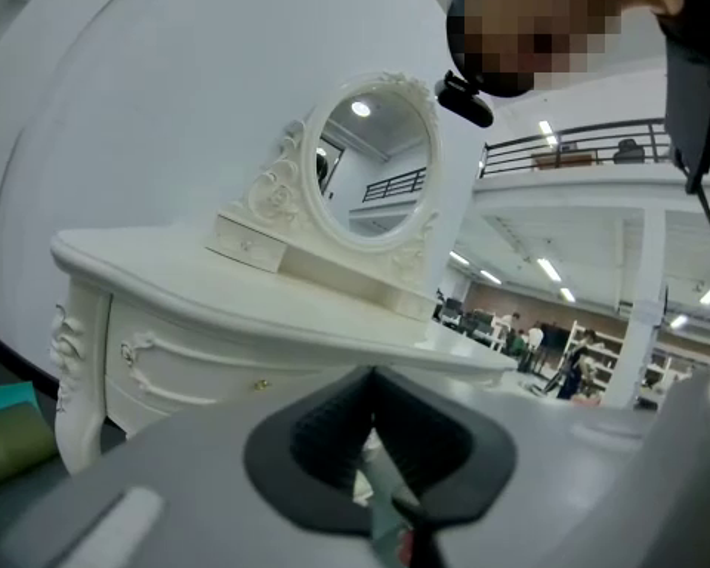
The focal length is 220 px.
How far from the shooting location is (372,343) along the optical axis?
31.9 cm

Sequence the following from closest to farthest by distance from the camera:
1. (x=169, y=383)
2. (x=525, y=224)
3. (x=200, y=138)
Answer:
(x=169, y=383) < (x=200, y=138) < (x=525, y=224)

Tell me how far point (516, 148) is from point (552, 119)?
1371mm

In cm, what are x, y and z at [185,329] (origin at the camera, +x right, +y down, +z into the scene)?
(-17.0, 4.9, 19.8)

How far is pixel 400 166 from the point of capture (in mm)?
774

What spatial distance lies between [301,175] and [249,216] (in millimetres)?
182

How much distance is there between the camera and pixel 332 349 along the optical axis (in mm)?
284

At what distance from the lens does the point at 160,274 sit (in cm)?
20.8

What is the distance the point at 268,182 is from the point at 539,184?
10.208 ft

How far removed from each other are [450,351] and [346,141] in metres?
0.697

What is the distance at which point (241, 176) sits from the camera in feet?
1.694

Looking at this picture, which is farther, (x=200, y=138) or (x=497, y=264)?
(x=497, y=264)

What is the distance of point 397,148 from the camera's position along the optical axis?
2.466ft

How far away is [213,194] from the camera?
49.7 centimetres

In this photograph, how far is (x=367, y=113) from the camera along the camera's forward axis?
658mm

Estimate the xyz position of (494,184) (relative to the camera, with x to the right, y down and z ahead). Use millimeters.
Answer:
(2036, -1417, 2714)

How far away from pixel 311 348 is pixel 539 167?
12.568 feet

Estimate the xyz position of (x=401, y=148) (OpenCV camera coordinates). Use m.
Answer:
(0.178, -0.520, 0.757)

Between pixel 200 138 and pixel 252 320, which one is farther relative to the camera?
pixel 200 138

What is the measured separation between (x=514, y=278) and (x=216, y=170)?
6.548 meters

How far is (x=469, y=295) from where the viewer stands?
555.8cm

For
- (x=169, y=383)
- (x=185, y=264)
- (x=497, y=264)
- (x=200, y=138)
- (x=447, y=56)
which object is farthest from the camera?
(x=497, y=264)
